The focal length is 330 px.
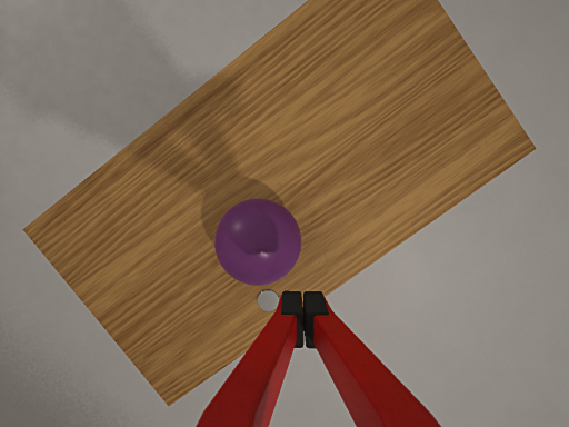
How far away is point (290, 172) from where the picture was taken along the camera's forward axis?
0.283 meters

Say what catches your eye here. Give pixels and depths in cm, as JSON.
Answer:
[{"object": "coin", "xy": [268, 300], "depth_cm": 29.4}, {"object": "ball", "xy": [258, 241], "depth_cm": 22.3}]

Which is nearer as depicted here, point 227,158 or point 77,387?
point 227,158

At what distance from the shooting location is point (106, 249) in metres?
0.295

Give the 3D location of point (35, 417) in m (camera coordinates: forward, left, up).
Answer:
(0.315, 0.238, -0.194)

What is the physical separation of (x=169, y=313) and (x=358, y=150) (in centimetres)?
22.0

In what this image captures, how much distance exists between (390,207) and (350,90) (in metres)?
0.103

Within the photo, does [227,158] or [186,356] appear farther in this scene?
[186,356]

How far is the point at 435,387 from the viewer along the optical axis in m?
0.301

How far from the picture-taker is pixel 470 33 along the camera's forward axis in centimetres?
26.6

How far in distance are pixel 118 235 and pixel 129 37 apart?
0.167 meters

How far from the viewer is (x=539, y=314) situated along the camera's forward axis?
0.291 metres

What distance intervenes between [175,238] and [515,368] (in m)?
0.325

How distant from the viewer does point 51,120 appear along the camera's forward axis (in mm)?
283

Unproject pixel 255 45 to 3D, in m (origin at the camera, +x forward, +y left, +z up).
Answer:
(0.272, 0.024, 0.138)

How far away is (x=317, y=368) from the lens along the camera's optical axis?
30.2 centimetres

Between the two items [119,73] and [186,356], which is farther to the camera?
[186,356]

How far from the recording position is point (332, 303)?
295mm
